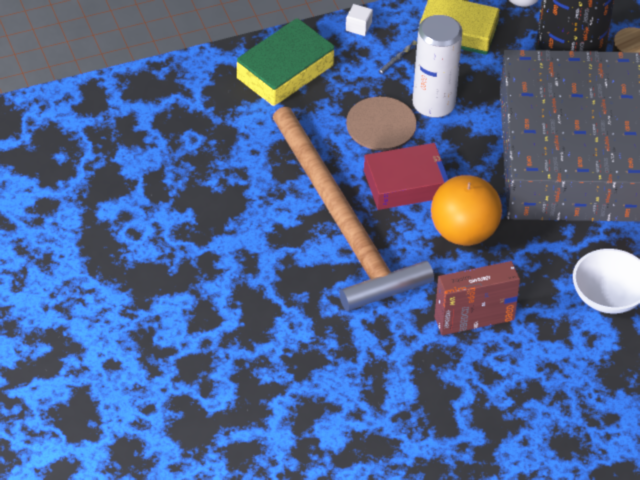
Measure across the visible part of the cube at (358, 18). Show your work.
Actual size ≈ 3.3 cm
Opposite edges: (355, 32), (362, 7)
Apparent size = √((362 - 355)² + (32 - 7)²) = 26 px
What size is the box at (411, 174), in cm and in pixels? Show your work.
Actual size ≈ 9.3 cm
Opposite edges: (368, 182), (444, 169)
Apparent size = √((444 - 368)² + (182 - 169)²) = 77 px
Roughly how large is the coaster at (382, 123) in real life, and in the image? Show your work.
Actual size ≈ 8.5 cm
Opposite edges: (346, 123), (415, 123)
Apparent size = 415 - 346 = 69 px
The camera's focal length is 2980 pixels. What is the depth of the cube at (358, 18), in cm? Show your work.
Depth = focal length · actual size / apparent size = 2980 · 3.3 / 26 = 378.2 cm
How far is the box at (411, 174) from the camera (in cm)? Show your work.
Depth = focal length · actual size / apparent size = 2980 · 9.3 / 77 = 359.9 cm
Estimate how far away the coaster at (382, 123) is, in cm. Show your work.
Depth = focal length · actual size / apparent size = 2980 · 8.5 / 69 = 367.1 cm
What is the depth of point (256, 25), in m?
5.058
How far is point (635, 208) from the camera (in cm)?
355.3
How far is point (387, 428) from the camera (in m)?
3.362
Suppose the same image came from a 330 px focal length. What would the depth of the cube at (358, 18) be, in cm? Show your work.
Depth = focal length · actual size / apparent size = 330 · 3.3 / 26 = 41.9 cm
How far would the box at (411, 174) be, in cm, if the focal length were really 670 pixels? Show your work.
Depth = focal length · actual size / apparent size = 670 · 9.3 / 77 = 80.9 cm
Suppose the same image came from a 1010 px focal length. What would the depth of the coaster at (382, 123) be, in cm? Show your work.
Depth = focal length · actual size / apparent size = 1010 · 8.5 / 69 = 124.4 cm
